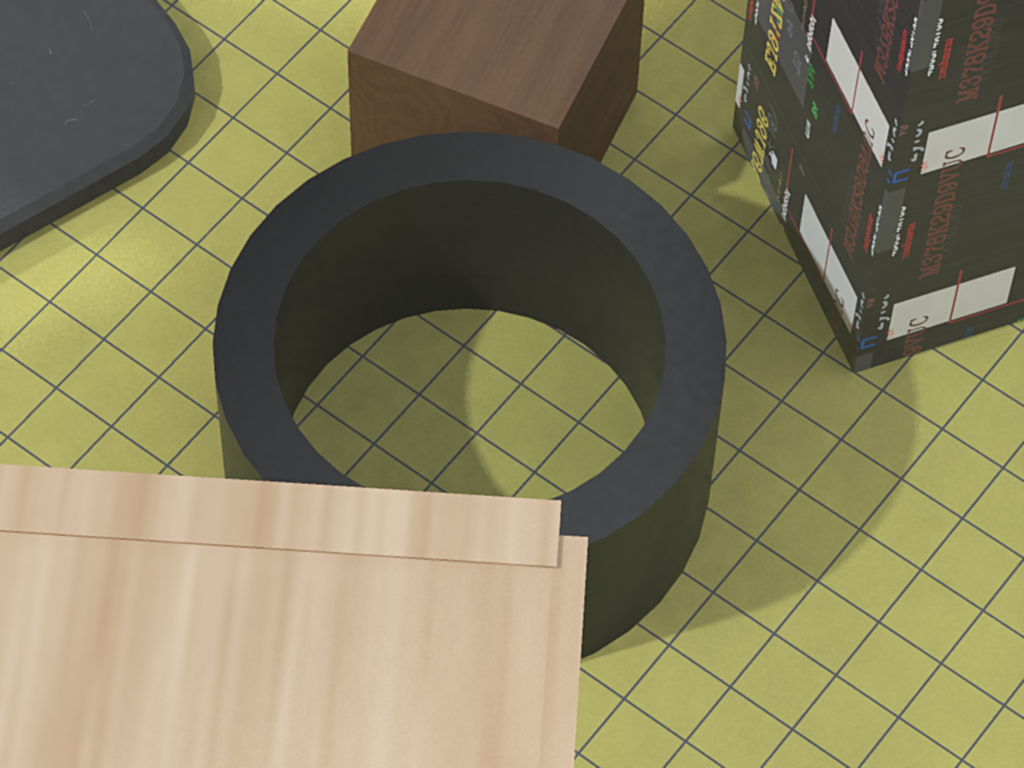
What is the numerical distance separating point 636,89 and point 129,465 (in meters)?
0.14

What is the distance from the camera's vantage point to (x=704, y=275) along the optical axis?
27.72 inches

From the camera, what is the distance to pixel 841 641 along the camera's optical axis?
717 millimetres

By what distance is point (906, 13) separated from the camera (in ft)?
2.13

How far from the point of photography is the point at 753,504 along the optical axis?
2.404ft

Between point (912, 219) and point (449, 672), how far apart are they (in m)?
0.30

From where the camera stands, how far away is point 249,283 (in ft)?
2.30

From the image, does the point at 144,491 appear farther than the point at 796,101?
No

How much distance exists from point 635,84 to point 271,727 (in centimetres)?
38.3

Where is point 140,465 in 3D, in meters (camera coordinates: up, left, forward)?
(-0.017, 0.076, 0.735)

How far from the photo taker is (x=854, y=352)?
74.3 centimetres

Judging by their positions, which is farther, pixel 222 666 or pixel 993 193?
pixel 993 193

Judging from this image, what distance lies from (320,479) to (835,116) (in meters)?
0.13

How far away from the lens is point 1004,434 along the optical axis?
29.23 inches

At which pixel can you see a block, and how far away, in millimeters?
[495, 70], 730 millimeters

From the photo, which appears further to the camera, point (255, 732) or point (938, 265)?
point (938, 265)

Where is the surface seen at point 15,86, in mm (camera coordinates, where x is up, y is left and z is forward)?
(64, 107, 771)

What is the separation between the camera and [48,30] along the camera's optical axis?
2.556 ft
